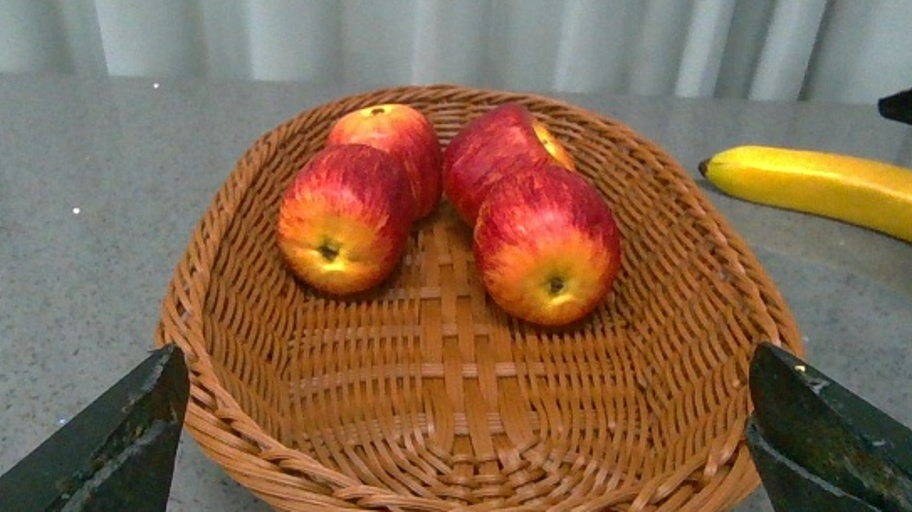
The approach-axis offset between the TCP and the long yellow banana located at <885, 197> is 11 inches.
Taken left-right from the claw, the long yellow banana is located 12 inches right.
Looking down the gripper's axis, the fingertips are behind the red apple located at <400, 130> by 10 inches.
